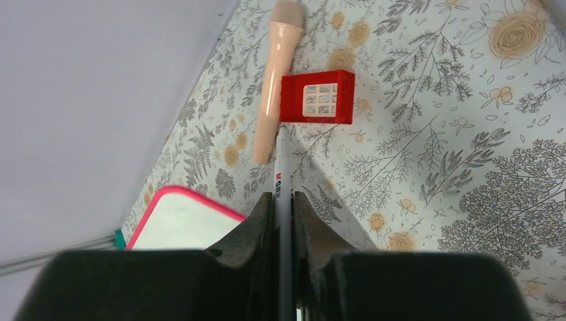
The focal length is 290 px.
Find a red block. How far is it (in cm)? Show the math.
Location: (317, 93)
Edge pixels: (316, 122), (318, 72)
Size in pixels = sqrt((318 - 316)^2 + (122 - 72)^2) = 50 px
True size: about 6.6 cm
Distance from the camera = focal length * true size / size in pixels = 290 * 6.6 / 50 = 38.3 cm
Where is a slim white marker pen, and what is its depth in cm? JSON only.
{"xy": [284, 165], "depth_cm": 15.1}
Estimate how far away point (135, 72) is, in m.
0.524
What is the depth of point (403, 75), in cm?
32.9
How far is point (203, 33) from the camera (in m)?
0.536
